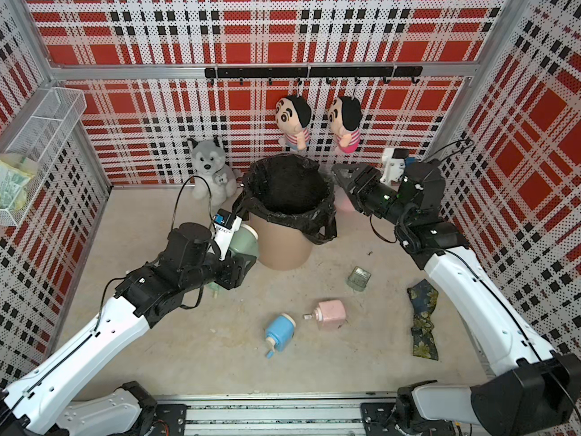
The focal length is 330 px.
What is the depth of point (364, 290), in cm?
96.1
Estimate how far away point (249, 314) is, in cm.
91.9
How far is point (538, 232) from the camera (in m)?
0.758
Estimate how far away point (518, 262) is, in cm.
81.7
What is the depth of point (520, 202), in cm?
80.5
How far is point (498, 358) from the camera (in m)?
0.429
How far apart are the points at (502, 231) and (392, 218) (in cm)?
47.3
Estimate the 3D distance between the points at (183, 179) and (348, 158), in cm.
63.0
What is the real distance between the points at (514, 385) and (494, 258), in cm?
62.0
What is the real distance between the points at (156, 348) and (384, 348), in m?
0.598
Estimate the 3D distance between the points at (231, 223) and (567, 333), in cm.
74.9
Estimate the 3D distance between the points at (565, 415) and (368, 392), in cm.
44.2
